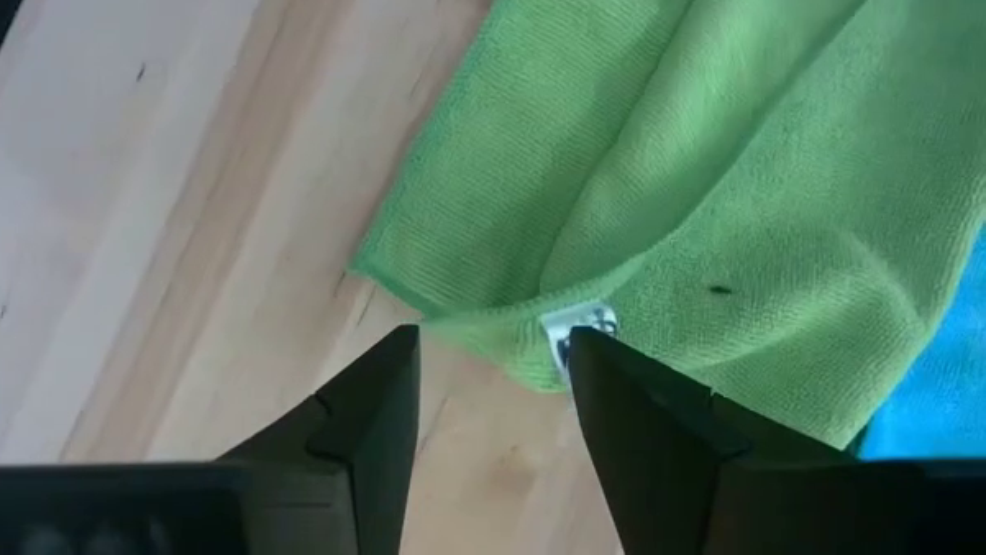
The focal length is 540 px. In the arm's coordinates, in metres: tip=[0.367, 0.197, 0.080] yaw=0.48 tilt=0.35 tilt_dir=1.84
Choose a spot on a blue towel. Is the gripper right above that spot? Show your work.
Blue towel: at (929, 421)
Going straight down, the gripper lands at: (471, 309)
Offset right in the image ≈ 0.183 m
Offset up in the image ≈ -0.047 m
Image right, in the arm's axes = (cos(yaw), sin(yaw)) = (cos(0.48), sin(0.48)) = (0.887, 0.462)
Image up, in the arm's axes = (-sin(yaw), cos(yaw)) = (-0.462, 0.887)
Move = offset right * image right + offset up * image up = 0.183 * (0.887, 0.462) + (-0.047) * (-0.462, 0.887) = (0.184, 0.043) m
Goal = tip + move = (0.367, 0.197) + (0.184, 0.043) = (0.551, 0.240) m
Length of the move = sqrt(0.184^2 + 0.043^2) = 0.189 m
Lined up (within 0.02 m)? 0.189 >= 0.02, so no
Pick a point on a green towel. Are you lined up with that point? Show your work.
Green towel: at (696, 160)
Going straight down, the gripper lands at: (471, 309)
Offset right in the image ≈ 0.086 m
Offset up in the image ≈ 0.055 m
Image right, in the arm's axes = (cos(yaw), sin(yaw)) = (cos(0.48), sin(0.48)) = (0.887, 0.462)
Image up, in the arm's axes = (-sin(yaw), cos(yaw)) = (-0.462, 0.887)
Move = offset right * image right + offset up * image up = 0.086 * (0.887, 0.462) + 0.055 * (-0.462, 0.887) = (0.051, 0.089) m
Goal = tip + move = (0.367, 0.197) + (0.051, 0.089) = (0.418, 0.286) m
Length of the move = sqrt(0.051^2 + 0.089^2) = 0.103 m
Lined up (within 0.02 m)? 0.103 >= 0.02, so no
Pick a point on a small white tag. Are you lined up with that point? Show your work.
Small white tag: at (583, 311)
Going straight down, the gripper lands at: (471, 309)
Offset right in the image ≈ 0.039 m
Offset up in the image ≈ -0.001 m
Image right, in the arm's axes = (cos(yaw), sin(yaw)) = (cos(0.48), sin(0.48)) = (0.887, 0.462)
Image up, in the arm's axes = (-sin(yaw), cos(yaw)) = (-0.462, 0.887)
Move = offset right * image right + offset up * image up = 0.039 * (0.887, 0.462) + (-0.001) * (-0.462, 0.887) = (0.035, 0.017) m
Goal = tip + move = (0.367, 0.197) + (0.035, 0.017) = (0.402, 0.214) m
Length of the move = sqrt(0.035^2 + 0.017^2) = 0.039 m
Lined up (within 0.02 m)? 0.039 >= 0.02, so no
